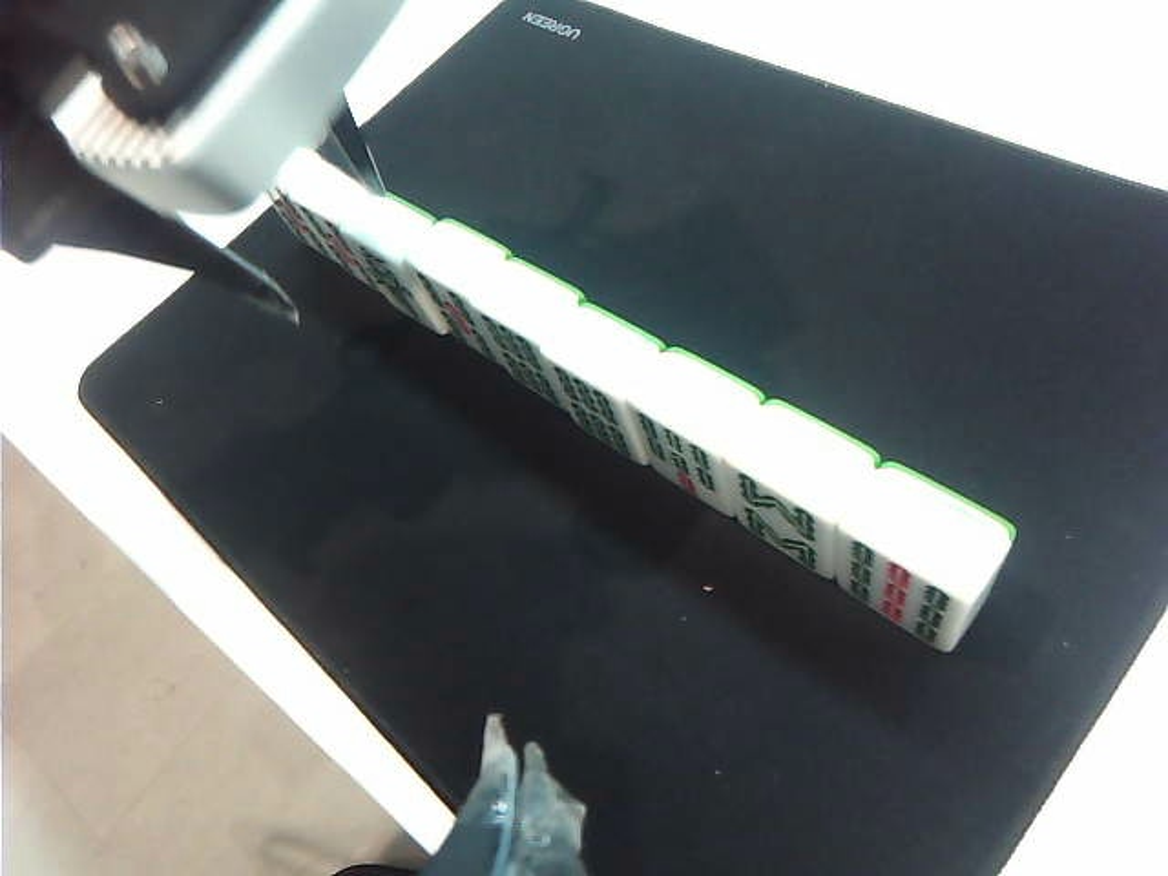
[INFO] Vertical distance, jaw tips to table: 5.4in
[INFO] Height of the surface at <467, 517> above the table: 0.0in
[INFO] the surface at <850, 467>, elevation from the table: 1.9in
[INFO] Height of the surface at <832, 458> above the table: 1.9in
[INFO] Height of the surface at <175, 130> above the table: 6.3in
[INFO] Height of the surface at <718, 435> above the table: 1.9in
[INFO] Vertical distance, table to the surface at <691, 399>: 1.9in
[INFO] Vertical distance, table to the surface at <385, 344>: 0.0in
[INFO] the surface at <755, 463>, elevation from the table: 1.9in
